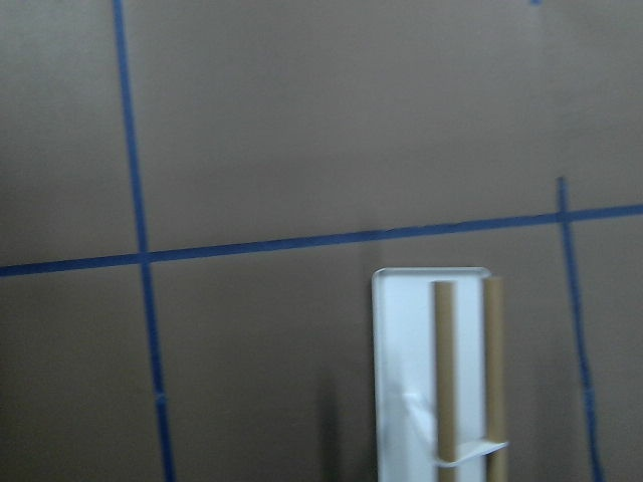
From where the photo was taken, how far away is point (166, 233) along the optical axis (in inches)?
17.78

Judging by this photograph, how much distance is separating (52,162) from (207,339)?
0.759 ft

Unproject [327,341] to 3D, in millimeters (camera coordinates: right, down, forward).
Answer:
(5, 93, 444)

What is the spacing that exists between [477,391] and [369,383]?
0.333 feet

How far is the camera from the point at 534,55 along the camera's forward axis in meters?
0.442

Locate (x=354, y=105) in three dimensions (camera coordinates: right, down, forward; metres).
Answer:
(0.031, -0.132, 0.447)

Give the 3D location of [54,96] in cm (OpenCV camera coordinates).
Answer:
(-26.3, -14.5, 45.8)

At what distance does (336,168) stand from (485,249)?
6.34 inches

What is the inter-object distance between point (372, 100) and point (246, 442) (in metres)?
0.347

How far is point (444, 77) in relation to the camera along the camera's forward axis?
44.5cm

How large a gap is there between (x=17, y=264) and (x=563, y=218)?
0.527m

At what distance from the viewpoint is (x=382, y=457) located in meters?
0.439

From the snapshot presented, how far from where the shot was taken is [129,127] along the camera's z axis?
45.5cm

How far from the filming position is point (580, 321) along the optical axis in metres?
0.437

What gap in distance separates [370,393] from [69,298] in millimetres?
304

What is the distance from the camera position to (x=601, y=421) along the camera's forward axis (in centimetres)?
43.5

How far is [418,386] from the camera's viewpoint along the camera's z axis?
43.9 centimetres

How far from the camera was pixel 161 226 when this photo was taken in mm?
452
